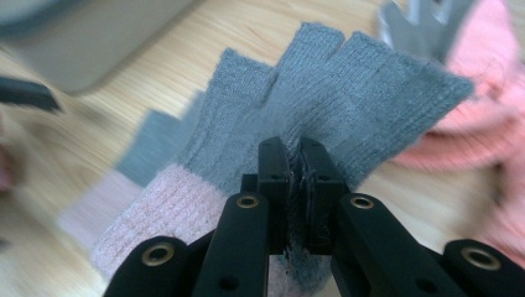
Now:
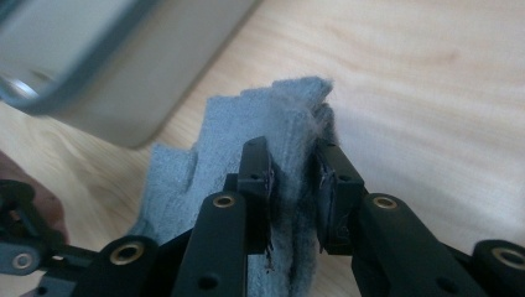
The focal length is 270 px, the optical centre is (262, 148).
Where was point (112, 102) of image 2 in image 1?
[67, 44]
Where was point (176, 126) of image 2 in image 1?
[120, 82]
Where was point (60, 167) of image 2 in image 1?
out of view
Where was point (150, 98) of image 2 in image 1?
[100, 51]
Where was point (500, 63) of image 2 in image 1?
hidden
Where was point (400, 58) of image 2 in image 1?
hidden
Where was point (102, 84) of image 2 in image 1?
[62, 26]
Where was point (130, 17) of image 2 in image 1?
out of view
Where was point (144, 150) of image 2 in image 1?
[86, 97]
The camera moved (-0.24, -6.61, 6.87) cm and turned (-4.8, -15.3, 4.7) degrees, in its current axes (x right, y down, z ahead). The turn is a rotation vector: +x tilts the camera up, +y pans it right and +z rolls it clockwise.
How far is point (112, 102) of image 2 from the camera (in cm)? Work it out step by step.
Match in image 1: (67, 44)
Lens distortion: small
Corrected for the turn = (67, 44) rotated by (4.8, 15.3, -4.7) degrees = (149, 46)
Shift in y = 46 − 102 = -56 px
Pixels from centre = 46 − 148 = -102 px
Depth = (focal length × move down − pixels from centre × move ahead) ÷ shift = (270 × (-6.61) − (-102) × 6.87) ÷ (-56) = (-1784.7 − (-700.74)) ÷ (-56) = -1083.96 ÷ (-56) = 19.4 cm
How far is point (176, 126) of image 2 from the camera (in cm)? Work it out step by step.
Match in image 1: (120, 82)
Lens distortion: small
Corrected for the turn = (120, 82) rotated by (4.8, 15.3, -4.7) degrees = (195, 73)
Shift in y = 73 − 126 = -53 px
Pixels from centre = 73 − 148 = -75 px
Depth = (focal length × move down − pixels from centre × move ahead) ÷ shift = (270 × (-6.61) − (-75) × 6.87) ÷ (-53) = (-1784.7 − (-515.25)) ÷ (-53) = -1269.45 ÷ (-53) = 24.0 cm
